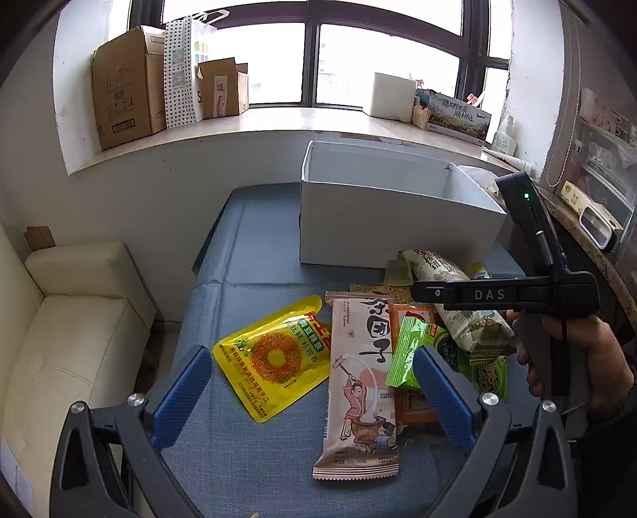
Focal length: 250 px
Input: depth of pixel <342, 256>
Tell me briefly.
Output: Roughly 324 mm from the viewpoint.
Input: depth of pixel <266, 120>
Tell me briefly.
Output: Roughly 538 mm from the viewpoint.
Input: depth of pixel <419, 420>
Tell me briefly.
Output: Roughly 176 mm from the viewpoint.
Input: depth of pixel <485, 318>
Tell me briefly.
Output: Roughly 161 mm from the viewpoint.
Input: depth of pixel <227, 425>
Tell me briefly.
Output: Roughly 179 mm from the viewpoint.
